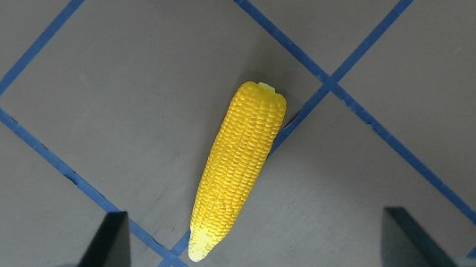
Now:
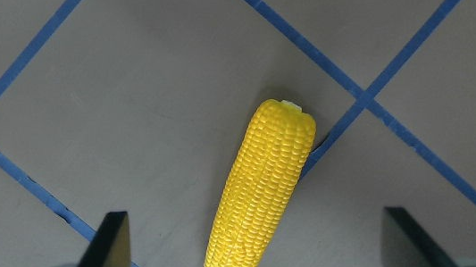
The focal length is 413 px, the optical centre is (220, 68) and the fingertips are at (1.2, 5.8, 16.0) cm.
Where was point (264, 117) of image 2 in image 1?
[243, 95]
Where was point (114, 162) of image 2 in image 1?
[116, 133]
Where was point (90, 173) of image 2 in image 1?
[95, 142]
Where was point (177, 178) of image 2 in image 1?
[169, 147]
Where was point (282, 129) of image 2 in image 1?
[257, 105]
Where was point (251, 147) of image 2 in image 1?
[231, 121]
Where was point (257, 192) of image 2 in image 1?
[235, 157]
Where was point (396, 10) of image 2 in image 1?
[358, 8]
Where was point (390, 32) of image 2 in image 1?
[353, 27]
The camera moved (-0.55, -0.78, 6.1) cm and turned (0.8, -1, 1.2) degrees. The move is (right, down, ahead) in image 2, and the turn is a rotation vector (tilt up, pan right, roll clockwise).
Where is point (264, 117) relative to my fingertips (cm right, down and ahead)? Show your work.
In image 1: (243, 95)
Lens distortion: small
With the camera's turn undone = (243, 95) rotated by (-0.8, 1, -1.2) degrees = (251, 100)
Parallax in y = 100 - 117 = -17 px
Pixels from centre = 100 - 68 = 32 px
Depth = (focal length × move down - pixels from centre × move ahead) / parallax = (413 × (-0.78) - 32 × 6.1) / (-17) = (-322.14 - 195.2) / (-17) = -517.34 / (-17) = 30.4 cm
Right of the camera = (x - centre x) × depth / focal length = (264 - 220) × 30.4 / 413 = 3.2 cm
Down from the camera = (y - centre y) × depth / focal length = (117 - 68) × 30.4 / 413 = 3.6 cm
From the fingertips = (right, down, depth) - fingertips = (3.2, 3.6, 30.4) - (1.2, 5.8, 16.0) = (2.0, -2.2, 14.4) cm
Between the fingers? no
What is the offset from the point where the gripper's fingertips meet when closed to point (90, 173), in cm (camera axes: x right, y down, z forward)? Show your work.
In image 1: (95, 142)
Lens distortion: small
With the camera's turn undone = (95, 142) rotated by (-0.8, 1, -1.2) degrees = (104, 150)
Parallax in y = 150 - 173 = -23 px
Pixels from centre = 150 - 68 = 82 px
Depth = (focal length × move down - pixels from centre × move ahead) / parallax = (413 × (-0.78) - 82 × 6.1) / (-23) = (-322.14 - 500.2) / (-23) = -822.34 / (-23) = 35.8 cm
Right of the camera = (x - centre x) × depth / focal length = (90 - 220) × 35.8 / 413 = -11.3 cm
Down from the camera = (y - centre y) × depth / focal length = (173 - 68) × 35.8 / 413 = 9.1 cm
From the fingertips = (right, down, depth) - fingertips = (-11.3, 9.1, 35.8) - (1.2, 5.8, 16.0) = (-12.5, 3.3, 19.8) cm
Between the fingers? no
